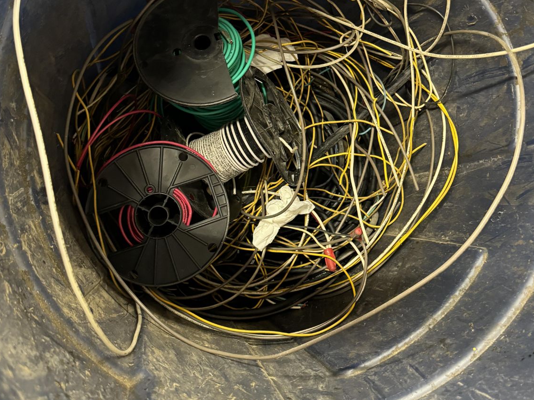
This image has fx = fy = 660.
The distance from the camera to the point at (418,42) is 27 inches.
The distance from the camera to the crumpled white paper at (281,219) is 26 inches.
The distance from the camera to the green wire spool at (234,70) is 25 inches.
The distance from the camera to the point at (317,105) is 28 inches.
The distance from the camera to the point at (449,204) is 25 inches.
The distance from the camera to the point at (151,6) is 25 inches.
